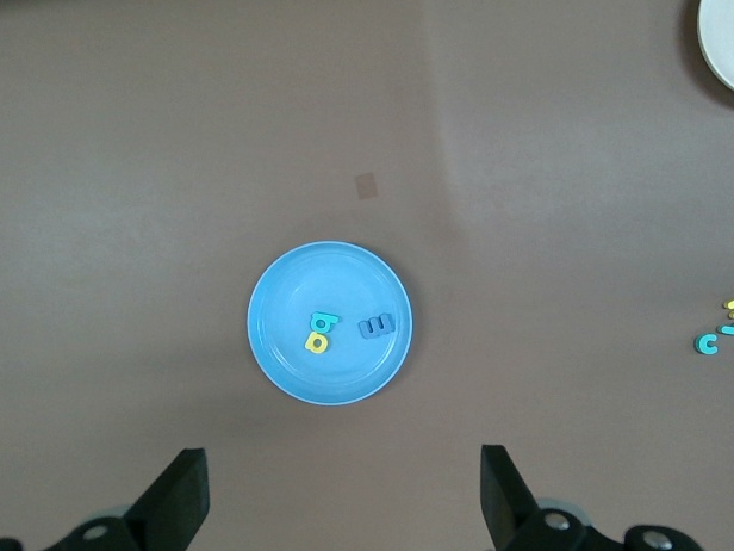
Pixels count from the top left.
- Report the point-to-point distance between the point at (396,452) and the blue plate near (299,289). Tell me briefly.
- Roughly 24 cm in a straight line.
